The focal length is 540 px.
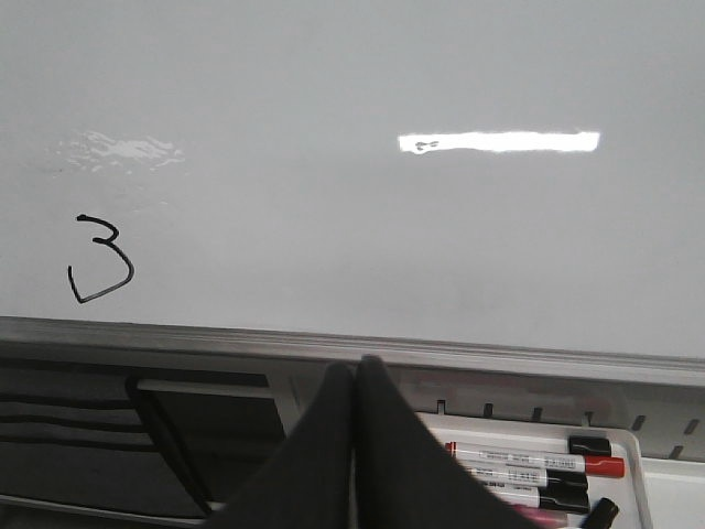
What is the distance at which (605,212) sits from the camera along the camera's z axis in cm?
32.8

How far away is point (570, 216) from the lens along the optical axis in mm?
333

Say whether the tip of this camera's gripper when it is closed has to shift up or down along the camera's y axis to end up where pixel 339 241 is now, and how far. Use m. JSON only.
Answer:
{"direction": "up", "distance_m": 0.039}

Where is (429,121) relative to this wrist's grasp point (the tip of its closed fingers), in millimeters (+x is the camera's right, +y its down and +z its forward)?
(44, -113, 218)

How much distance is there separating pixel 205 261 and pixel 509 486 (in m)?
0.301

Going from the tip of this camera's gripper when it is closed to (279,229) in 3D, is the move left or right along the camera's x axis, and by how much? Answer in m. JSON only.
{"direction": "left", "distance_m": 0.054}

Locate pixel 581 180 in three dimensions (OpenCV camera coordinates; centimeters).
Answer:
(13.5, -4.4, 32.7)

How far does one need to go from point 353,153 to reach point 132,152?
0.514 feet

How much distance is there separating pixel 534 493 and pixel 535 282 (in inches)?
7.72

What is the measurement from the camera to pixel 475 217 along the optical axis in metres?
0.343

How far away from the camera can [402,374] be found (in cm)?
38.0

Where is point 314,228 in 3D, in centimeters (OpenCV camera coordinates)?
(-2.9, -1.6, 36.4)

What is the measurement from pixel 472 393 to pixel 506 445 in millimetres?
60

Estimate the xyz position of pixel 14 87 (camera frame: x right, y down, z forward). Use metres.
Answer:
(-0.243, -0.117, 0.386)

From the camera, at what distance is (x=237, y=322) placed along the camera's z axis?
1.276 ft

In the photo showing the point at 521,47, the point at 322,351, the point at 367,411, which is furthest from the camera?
the point at 322,351

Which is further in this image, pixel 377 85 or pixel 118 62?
pixel 118 62

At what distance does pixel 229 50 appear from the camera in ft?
1.147

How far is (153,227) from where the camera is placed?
387 mm

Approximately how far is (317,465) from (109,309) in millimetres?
378

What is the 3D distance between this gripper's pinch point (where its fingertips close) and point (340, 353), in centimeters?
26.2

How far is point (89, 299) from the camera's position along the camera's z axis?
0.408 meters

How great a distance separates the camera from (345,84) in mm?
340

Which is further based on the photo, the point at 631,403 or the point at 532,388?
the point at 631,403

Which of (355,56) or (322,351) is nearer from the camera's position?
(355,56)

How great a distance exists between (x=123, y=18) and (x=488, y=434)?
430 mm

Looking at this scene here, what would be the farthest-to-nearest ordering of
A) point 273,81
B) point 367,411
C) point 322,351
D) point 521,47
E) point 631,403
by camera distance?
point 631,403 → point 322,351 → point 273,81 → point 521,47 → point 367,411
